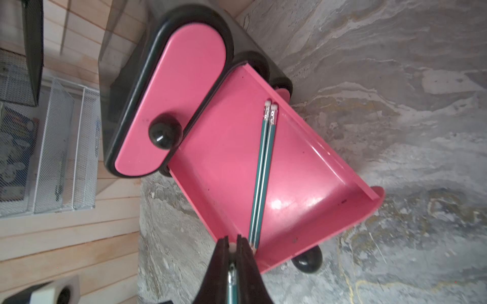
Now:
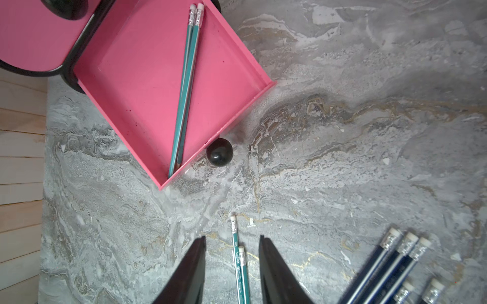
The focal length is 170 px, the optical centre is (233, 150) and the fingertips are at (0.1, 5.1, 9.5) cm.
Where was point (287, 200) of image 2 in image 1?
out of view
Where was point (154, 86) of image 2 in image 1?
[231, 172]
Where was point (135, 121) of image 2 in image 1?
[213, 200]
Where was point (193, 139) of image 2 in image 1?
[268, 224]
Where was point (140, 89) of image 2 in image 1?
[218, 174]
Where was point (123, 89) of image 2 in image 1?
[203, 170]
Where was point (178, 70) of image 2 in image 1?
[253, 160]
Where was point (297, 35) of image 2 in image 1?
[398, 107]
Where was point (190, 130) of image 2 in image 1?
[265, 217]
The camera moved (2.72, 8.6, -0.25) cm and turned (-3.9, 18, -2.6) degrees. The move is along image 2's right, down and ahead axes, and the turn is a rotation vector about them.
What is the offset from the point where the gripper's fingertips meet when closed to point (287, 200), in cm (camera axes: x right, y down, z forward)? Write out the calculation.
Match in image 1: out of view, so can't triangulate
Depth ≈ 20.3 cm
Right of the camera ≈ 6.4 cm
Down from the camera ≈ 5.6 cm
From the fingertips = (right, down, depth) - fingertips = (6.4, 5.6, 20.3) - (0.1, 5.1, 9.5) = (6.3, 0.5, 10.8) cm
Between the fingers? no
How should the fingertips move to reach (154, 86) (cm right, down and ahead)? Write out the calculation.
Match in image 1: (231, 172)
Lens distortion: small, but non-square pixels can throw off triangulation
Depth ≈ 21.3 cm
Right of the camera ≈ -9.9 cm
Down from the camera ≈ -7.4 cm
From the fingertips = (right, down, depth) - fingertips = (-9.9, -7.4, 21.3) - (0.1, 5.1, 9.5) = (-10.0, -12.5, 11.8) cm
Between the fingers? no
